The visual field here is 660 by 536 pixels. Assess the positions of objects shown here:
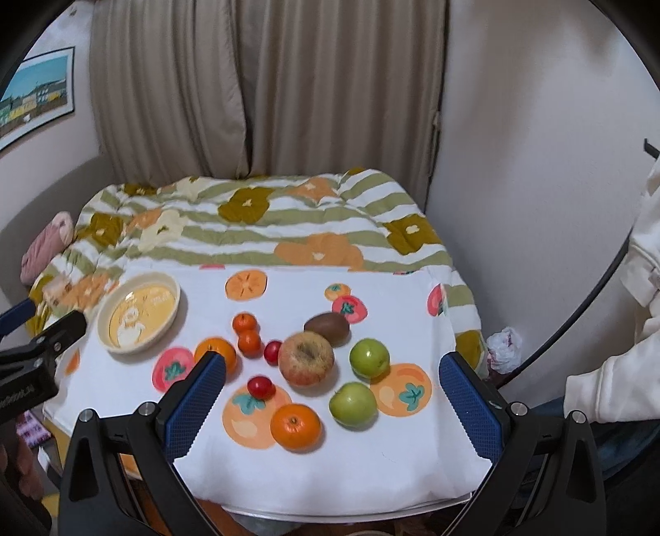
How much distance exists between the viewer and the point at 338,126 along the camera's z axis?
1192 mm

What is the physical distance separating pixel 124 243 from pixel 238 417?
1030 millimetres

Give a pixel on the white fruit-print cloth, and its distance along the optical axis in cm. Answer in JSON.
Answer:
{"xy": [371, 466], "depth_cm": 23.9}

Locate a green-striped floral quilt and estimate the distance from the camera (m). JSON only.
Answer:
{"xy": [264, 231], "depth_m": 0.911}

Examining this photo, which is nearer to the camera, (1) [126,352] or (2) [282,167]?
(1) [126,352]

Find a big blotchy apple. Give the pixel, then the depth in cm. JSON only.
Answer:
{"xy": [305, 358], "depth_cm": 28.9}

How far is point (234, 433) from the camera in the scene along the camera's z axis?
26.2cm

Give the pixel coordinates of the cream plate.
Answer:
(108,336)

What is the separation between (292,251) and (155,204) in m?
0.961

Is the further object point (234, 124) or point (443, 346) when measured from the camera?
point (234, 124)

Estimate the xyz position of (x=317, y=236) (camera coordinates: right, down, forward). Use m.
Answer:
(-0.044, -0.160, 0.878)

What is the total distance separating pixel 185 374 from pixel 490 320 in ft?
3.236

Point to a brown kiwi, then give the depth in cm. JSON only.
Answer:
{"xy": [327, 328], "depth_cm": 35.6}

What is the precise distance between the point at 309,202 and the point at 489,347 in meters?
0.877

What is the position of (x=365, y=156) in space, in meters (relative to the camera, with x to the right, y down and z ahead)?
(0.197, -0.713, 1.304)

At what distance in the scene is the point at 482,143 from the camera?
78.7 centimetres

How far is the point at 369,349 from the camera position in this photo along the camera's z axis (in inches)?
12.31

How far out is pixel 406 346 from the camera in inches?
14.57

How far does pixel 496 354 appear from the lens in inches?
25.53

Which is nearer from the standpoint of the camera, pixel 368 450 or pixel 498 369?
pixel 368 450

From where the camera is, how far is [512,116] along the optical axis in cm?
56.9

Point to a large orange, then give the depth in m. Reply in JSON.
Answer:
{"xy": [295, 426], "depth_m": 0.240}

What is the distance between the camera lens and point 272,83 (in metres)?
0.981
